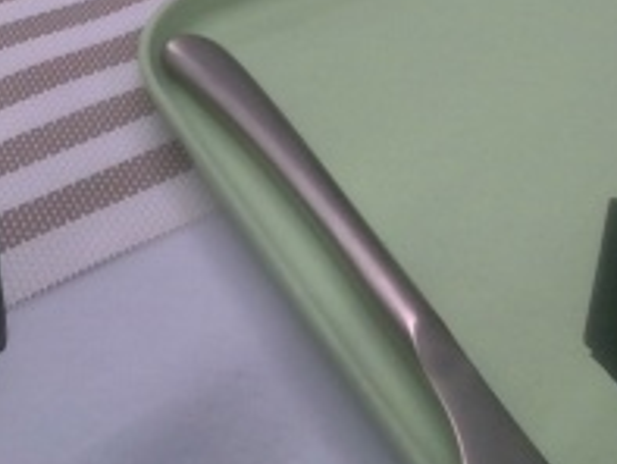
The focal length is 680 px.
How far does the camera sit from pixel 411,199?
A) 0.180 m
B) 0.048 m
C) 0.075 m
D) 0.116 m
A
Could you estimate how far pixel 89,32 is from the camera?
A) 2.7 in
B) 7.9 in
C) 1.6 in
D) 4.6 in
B
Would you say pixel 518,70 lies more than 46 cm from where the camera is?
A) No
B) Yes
A
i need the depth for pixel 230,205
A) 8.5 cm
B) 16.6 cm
B
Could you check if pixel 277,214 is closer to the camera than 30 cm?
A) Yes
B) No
A
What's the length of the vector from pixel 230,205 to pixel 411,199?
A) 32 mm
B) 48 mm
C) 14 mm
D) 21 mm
B
